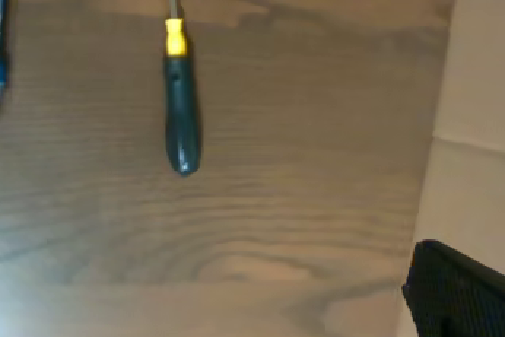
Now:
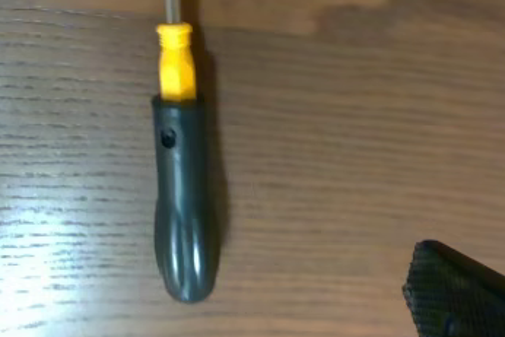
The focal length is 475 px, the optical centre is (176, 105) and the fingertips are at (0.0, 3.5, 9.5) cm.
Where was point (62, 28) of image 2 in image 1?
[113, 23]
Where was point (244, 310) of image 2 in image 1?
[211, 192]
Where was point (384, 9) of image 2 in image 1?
[269, 14]
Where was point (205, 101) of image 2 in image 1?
[190, 59]
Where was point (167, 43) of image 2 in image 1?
[170, 28]
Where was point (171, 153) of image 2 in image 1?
[175, 83]
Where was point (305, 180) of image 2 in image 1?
[240, 107]
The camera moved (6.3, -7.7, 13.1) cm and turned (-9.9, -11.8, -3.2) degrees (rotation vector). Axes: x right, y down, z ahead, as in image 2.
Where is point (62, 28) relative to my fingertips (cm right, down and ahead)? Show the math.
In image 1: (113, 23)
Lens distortion: small
With the camera's turn undone = (113, 23) rotated by (9.9, 11.8, 3.2) degrees = (218, -65)
Parallax in x = 218 - 62 = 156 px
Pixels from centre = 218 - 176 = 42 px
Depth = (focal length * move right - pixels from centre * move ahead) / parallax = (475 * 6.3 - 42 * 13.1) / 156 = (2992.5 - 550.2) / 156 = 2442.3 / 156 = 15.7 cm
Right of the camera = (x - centre x) * depth / focal length = (62 - 176) * 15.7 / 475 = -3.8 cm
Down from the camera = (y - centre y) * depth / focal length = (28 - 105) * 15.7 / 475 = -2.5 cm
Offset = (right, down, depth) - fingertips = (-3.8, -2.5, 15.7) - (0.0, 3.5, 9.5) = (-3.8, -6.0, 6.2) cm
Would the fingertips close on that exact spot? no
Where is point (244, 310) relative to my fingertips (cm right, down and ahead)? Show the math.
In image 1: (211, 192)
Lens distortion: small
With the camera's turn undone = (211, 192) rotated by (9.9, 11.8, 3.2) degrees = (308, 115)
Parallax in y = 115 - 310 = -195 px
Pixels from centre = 115 - 105 = 10 px
Depth = (focal length * move down - pixels from centre * move ahead) / parallax = (475 * (-7.7) - 10 * 13.1) / (-195) = (-3657.5 - 131) / (-195) = -3788.5 / (-195) = 19.4 cm
Right of the camera = (x - centre x) * depth / focal length = (244 - 176) * 19.4 / 475 = 2.8 cm
Down from the camera = (y - centre y) * depth / focal length = (310 - 105) * 19.4 / 475 = 8.4 cm
Offset = (right, down, depth) - fingertips = (2.8, 8.4, 19.4) - (0.0, 3.5, 9.5) = (2.8, 4.9, 9.9) cm
Would the fingertips close on that exact spot? no
